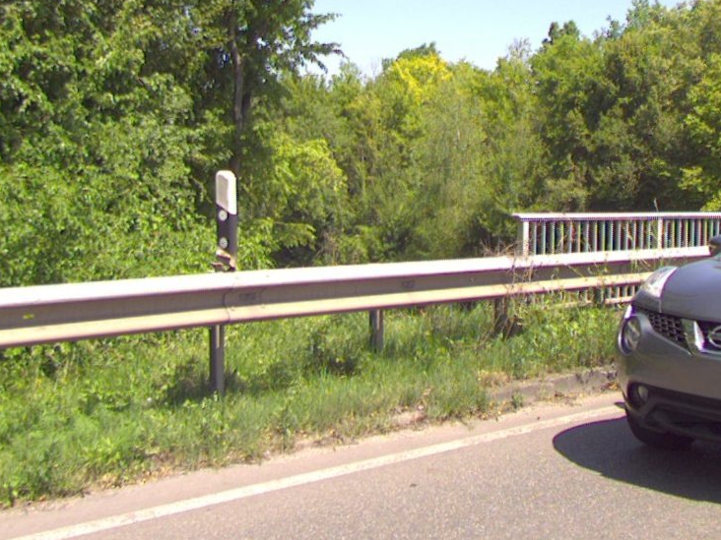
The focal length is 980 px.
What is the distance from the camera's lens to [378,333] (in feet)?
23.0

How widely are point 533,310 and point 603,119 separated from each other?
42127 millimetres

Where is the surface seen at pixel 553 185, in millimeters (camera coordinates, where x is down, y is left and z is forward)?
(-4033, -9392, 47910)

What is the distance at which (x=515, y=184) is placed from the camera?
50.6 m

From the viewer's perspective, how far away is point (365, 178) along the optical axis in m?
71.6

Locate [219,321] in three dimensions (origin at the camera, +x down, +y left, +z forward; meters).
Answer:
(0.28, 0.82, 5.72)

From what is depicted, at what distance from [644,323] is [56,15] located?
6153mm

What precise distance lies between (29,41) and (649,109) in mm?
39777

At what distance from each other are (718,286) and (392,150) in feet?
193

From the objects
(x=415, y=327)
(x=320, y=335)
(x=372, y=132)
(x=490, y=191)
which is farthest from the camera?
(x=372, y=132)

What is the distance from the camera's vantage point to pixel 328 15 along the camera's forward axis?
1801 centimetres

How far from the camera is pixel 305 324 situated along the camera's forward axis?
6603mm

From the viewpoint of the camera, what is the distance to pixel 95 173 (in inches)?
331

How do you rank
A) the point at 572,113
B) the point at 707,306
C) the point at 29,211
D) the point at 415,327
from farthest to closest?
1. the point at 572,113
2. the point at 415,327
3. the point at 29,211
4. the point at 707,306

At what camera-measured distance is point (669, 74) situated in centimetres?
4623

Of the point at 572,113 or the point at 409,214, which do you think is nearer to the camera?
the point at 572,113

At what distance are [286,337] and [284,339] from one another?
260mm

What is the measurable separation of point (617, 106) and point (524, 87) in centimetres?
2627

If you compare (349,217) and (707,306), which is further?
(349,217)

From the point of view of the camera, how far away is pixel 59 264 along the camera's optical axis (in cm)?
816

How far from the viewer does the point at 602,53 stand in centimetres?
5504

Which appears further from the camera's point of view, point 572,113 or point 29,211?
point 572,113

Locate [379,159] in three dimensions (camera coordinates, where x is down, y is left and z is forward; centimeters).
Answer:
(-697, -124, 6353)
